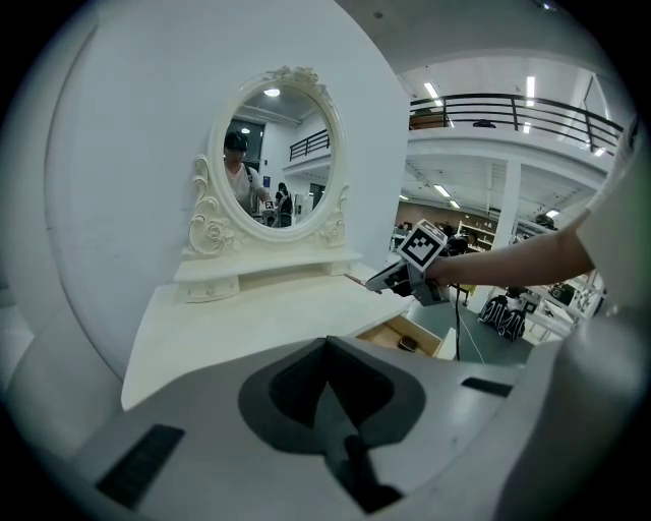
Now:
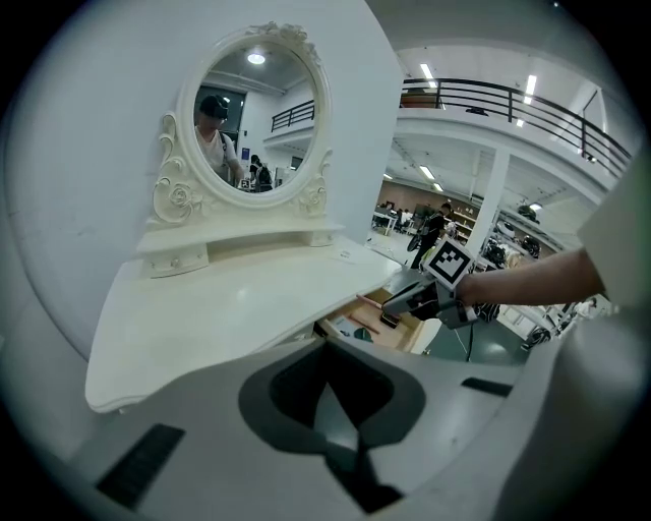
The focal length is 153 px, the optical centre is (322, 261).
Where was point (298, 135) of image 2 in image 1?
[315, 164]
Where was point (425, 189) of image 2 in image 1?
[442, 207]
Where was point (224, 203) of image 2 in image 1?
[253, 237]
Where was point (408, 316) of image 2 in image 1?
[426, 342]
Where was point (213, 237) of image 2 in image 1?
[244, 270]
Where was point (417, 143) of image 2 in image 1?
[430, 163]
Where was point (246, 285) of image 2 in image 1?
[274, 313]
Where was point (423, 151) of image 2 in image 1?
[436, 170]
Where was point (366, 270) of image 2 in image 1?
[384, 298]
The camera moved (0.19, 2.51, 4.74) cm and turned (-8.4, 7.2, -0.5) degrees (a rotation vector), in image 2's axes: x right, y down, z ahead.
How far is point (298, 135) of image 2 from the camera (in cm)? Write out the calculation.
In image 1: (315, 164)
Lens distortion: too large to triangulate
Estimated depth ~ 357.2 cm
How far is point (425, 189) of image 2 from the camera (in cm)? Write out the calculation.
In image 1: (442, 207)
Lens distortion: too large to triangulate
Estimated depth ~ 442.1 cm
